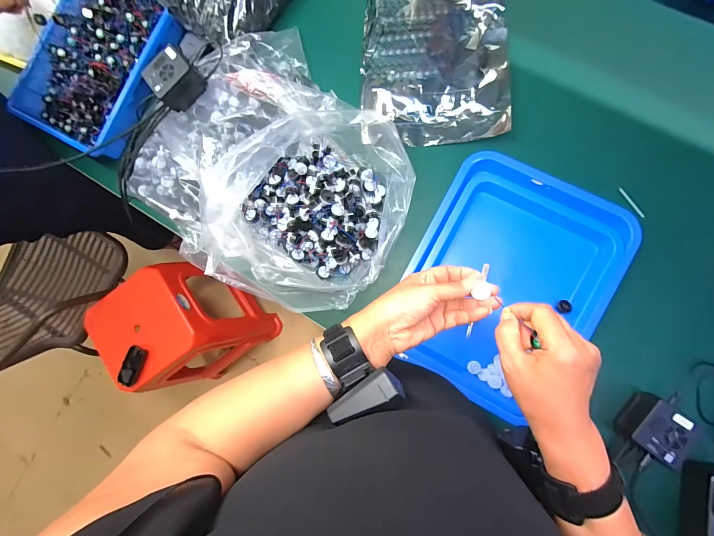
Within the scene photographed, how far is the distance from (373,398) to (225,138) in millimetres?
488

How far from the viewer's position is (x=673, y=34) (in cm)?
57.9

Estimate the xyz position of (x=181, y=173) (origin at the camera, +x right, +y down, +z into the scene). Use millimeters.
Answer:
(-306, -165, 565)

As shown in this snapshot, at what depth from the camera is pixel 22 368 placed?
5.042ft

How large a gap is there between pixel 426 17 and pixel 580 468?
68.1cm

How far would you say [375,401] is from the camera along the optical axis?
28.8 centimetres

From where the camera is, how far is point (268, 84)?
0.539 metres

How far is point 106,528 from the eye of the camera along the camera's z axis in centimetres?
17.5

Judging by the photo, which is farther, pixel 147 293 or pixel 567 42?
pixel 147 293

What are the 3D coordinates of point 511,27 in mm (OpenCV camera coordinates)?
(340, -530, 713)

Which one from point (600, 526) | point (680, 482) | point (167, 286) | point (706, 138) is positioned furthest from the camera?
point (167, 286)

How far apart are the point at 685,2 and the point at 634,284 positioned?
19.02 inches

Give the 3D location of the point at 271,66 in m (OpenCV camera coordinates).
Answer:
(-0.151, -0.357, 0.573)

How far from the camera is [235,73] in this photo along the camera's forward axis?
0.536 meters

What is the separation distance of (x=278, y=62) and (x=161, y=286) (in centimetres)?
71.3

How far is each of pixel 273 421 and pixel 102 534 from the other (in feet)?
0.426

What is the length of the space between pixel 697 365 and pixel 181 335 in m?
1.121

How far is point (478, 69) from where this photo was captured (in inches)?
22.18

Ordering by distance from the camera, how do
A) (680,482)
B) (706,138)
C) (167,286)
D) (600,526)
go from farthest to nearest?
(167,286) > (706,138) > (680,482) > (600,526)

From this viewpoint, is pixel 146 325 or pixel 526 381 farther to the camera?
pixel 146 325

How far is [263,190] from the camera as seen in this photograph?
584 mm

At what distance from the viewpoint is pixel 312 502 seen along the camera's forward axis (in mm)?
186

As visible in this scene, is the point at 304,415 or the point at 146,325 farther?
the point at 146,325
